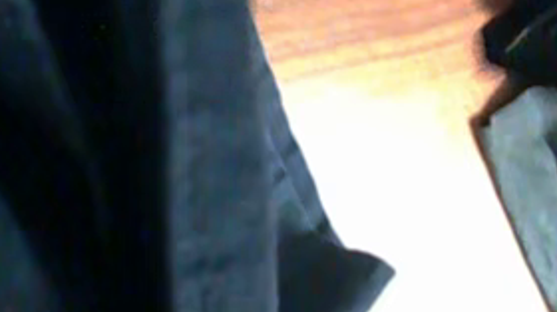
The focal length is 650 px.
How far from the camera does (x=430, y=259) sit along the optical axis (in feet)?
1.100

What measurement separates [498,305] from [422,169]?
0.102 meters

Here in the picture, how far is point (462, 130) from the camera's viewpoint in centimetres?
34.1

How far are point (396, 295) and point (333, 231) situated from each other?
0.058 m

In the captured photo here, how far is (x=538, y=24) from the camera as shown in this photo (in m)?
0.235

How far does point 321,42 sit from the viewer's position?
0.290m

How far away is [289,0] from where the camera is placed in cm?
27.9

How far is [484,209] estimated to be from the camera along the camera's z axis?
35.5 cm

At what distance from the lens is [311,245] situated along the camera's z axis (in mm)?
285

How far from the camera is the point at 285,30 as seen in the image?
0.914ft

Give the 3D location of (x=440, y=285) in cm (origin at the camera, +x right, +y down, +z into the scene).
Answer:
(8.5, 6.9, 34.1)

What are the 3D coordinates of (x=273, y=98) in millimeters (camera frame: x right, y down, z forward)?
(-3, -24, 277)

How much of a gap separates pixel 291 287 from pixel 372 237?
0.185 ft

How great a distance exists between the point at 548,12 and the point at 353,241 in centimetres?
13.1

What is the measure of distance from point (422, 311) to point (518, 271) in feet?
0.251

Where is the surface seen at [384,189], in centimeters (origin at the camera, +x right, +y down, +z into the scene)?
(5.1, 1.7, 31.6)

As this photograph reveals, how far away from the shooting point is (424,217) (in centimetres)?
33.1

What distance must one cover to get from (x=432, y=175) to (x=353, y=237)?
57 millimetres
